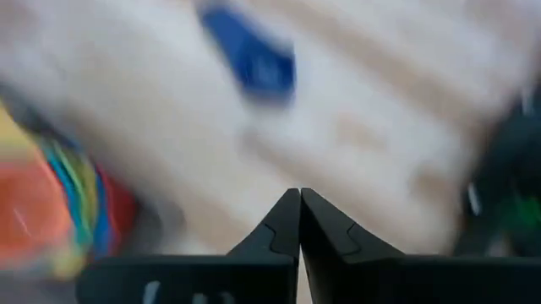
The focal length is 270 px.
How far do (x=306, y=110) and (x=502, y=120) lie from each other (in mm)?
192

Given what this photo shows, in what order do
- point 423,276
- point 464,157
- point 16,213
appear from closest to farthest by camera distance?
point 423,276
point 16,213
point 464,157

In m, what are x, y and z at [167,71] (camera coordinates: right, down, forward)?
(-0.099, -0.078, 0.257)

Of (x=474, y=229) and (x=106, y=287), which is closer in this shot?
(x=106, y=287)

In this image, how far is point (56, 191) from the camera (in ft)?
0.560

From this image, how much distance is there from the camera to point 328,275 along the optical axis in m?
0.068

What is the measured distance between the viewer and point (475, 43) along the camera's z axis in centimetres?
28.1

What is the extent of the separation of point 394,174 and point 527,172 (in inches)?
4.06

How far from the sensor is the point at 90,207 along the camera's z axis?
0.180m

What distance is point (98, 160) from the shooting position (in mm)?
242

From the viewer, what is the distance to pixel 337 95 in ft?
0.865

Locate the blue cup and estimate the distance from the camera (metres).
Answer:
(254, 59), 0.263 metres

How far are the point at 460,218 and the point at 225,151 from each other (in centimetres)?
22.5

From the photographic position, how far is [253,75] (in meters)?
0.261

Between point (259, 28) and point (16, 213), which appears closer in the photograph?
point (16, 213)

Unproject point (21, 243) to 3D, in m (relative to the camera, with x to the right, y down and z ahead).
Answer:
(-0.154, 0.055, 0.166)

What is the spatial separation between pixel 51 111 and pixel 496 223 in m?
0.401

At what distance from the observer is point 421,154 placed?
0.261 meters
